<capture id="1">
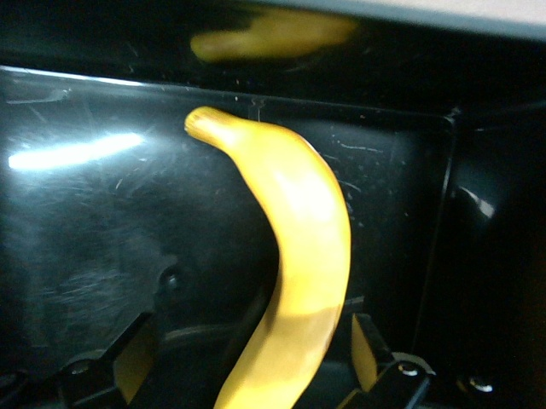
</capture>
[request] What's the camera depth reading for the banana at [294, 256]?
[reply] 0.147 metres
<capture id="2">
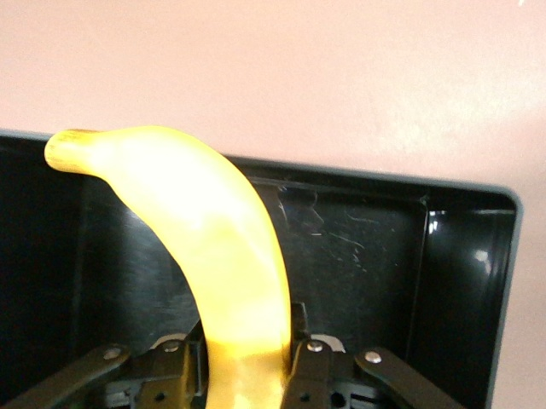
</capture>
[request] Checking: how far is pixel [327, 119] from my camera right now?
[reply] 0.281 metres
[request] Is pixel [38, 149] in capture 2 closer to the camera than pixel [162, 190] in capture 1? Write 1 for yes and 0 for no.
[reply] 0
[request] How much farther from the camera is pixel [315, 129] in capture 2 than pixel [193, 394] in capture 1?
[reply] 0.078 metres
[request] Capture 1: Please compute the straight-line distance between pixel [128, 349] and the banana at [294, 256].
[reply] 0.075 metres
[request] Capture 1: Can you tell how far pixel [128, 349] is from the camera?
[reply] 0.121 metres
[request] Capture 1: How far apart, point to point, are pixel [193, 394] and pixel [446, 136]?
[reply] 0.214 metres
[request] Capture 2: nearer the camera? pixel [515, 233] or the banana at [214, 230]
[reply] the banana at [214, 230]
